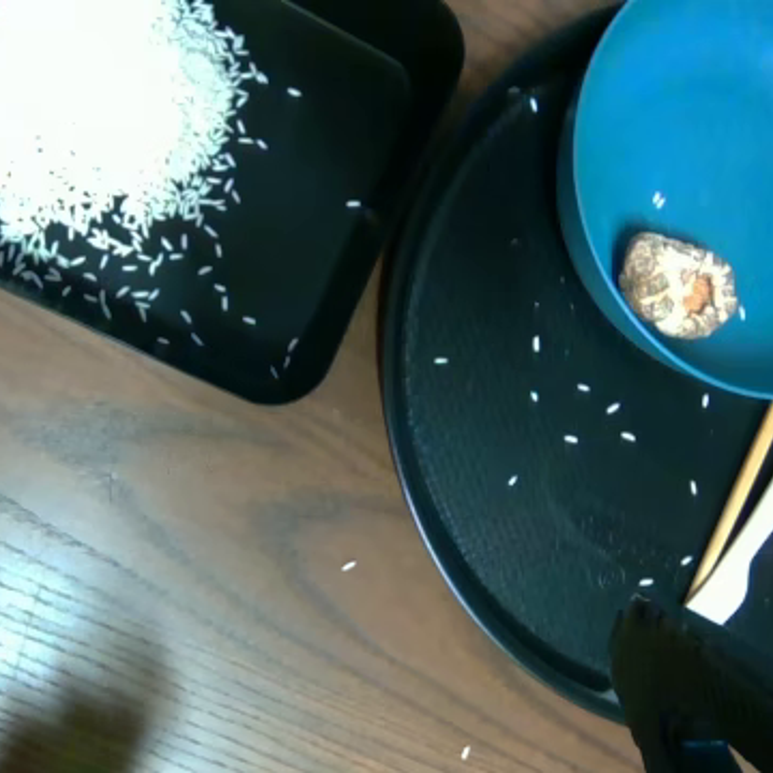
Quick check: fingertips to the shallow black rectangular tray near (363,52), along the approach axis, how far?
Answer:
The shallow black rectangular tray near (363,52) is 28.8cm ahead.
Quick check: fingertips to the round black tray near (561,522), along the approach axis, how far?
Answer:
The round black tray near (561,522) is 20.1cm ahead.
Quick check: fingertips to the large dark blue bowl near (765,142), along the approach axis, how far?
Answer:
The large dark blue bowl near (765,142) is 29.8cm ahead.
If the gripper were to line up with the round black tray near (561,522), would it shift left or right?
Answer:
The answer is right.
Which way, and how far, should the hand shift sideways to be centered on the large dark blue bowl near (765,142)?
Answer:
Maybe 24.1cm to the right.
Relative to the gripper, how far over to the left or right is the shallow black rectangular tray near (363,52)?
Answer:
Probably 3.5cm to the right.
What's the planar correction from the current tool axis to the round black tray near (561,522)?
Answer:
The alignment correction needed for the round black tray near (561,522) in the tool frame is 13.2cm to the right and 13.3cm down.
